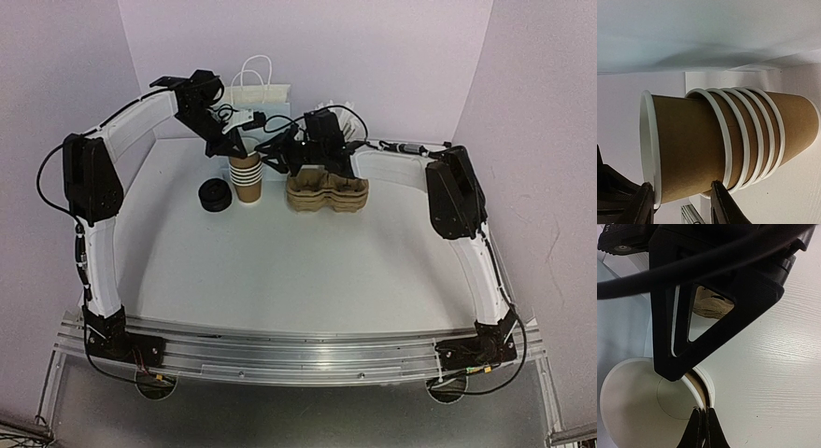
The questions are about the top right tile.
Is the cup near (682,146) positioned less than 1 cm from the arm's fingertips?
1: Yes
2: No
2
